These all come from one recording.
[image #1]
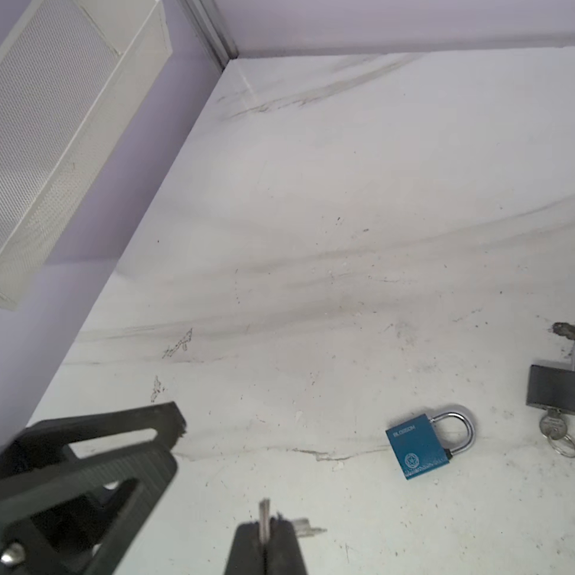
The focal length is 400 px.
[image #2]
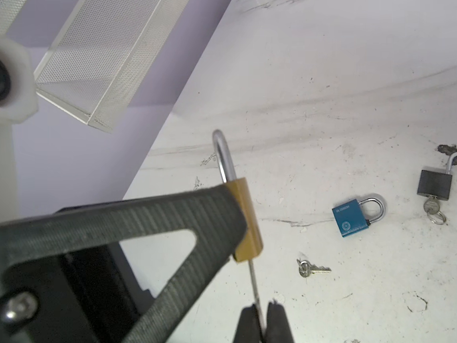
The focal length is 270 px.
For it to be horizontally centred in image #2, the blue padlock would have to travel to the left.
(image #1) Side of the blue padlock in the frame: right.
